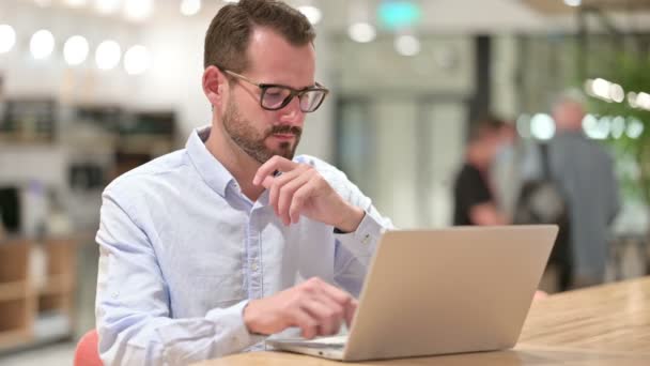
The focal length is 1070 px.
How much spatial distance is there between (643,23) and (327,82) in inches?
151

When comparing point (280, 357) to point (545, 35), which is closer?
point (280, 357)

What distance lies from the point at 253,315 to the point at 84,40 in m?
7.95

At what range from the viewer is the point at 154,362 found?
1.62 metres

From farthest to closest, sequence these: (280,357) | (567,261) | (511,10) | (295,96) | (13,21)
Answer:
(511,10) → (13,21) → (567,261) → (295,96) → (280,357)

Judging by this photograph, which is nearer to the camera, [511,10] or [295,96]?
[295,96]

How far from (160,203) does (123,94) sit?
9112mm

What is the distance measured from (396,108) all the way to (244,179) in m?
11.2

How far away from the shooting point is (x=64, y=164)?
972 centimetres

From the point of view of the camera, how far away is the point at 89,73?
9930mm

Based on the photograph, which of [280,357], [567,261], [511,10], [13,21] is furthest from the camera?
[511,10]

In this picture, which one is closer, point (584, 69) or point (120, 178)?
point (120, 178)

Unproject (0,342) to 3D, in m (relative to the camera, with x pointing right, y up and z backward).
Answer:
(-2.40, -1.18, -7.88)

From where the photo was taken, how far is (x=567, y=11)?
875 cm

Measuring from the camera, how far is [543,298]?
2398 millimetres

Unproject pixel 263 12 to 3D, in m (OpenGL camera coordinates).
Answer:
(-0.12, 0.33, -2.08)

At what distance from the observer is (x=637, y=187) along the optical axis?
934 cm

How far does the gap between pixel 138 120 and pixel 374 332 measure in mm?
9782

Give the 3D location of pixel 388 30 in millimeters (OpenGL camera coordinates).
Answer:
(774, 1853, -12961)

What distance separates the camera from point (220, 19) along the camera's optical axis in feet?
7.02

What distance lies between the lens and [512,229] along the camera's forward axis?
154 centimetres

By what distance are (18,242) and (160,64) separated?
4.24 m

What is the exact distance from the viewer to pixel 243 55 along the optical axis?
6.74 feet
